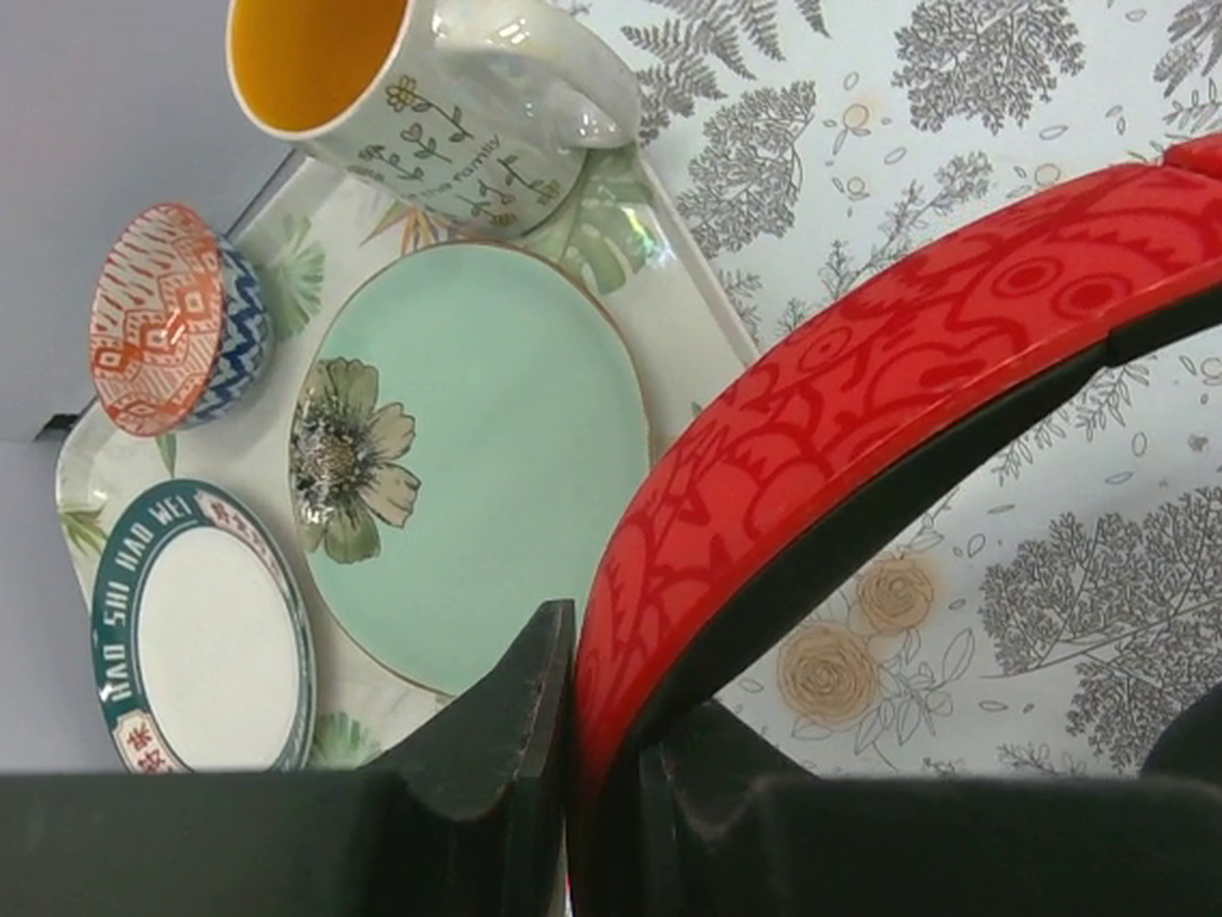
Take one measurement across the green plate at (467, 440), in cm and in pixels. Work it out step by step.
Physical size ≈ 19.6 cm
Opposite edges: (368, 653), (551, 268)
Size in the image = √((551 − 368)² + (653 − 268)²) = 426 px
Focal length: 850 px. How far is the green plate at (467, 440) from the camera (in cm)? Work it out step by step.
Depth = focal length × physical size ÷ size in the image = 850 × 19.6 ÷ 426 = 39.1 cm
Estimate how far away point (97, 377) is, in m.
0.448
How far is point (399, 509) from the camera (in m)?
0.404
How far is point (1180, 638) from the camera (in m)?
0.268
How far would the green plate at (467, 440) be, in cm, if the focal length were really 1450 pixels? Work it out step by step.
Depth = focal length × physical size ÷ size in the image = 1450 × 19.6 ÷ 426 = 66.7 cm
